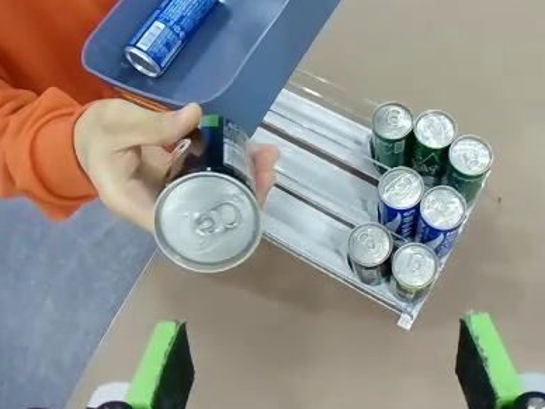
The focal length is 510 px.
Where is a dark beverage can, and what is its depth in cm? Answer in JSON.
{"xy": [368, 242], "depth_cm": 56.2}
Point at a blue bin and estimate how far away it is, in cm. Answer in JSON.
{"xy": [281, 31], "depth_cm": 47.2}
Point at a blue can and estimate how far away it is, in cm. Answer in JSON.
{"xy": [187, 4], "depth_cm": 53.6}
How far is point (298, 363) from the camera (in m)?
0.63
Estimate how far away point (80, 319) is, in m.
1.59
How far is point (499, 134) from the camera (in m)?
0.73
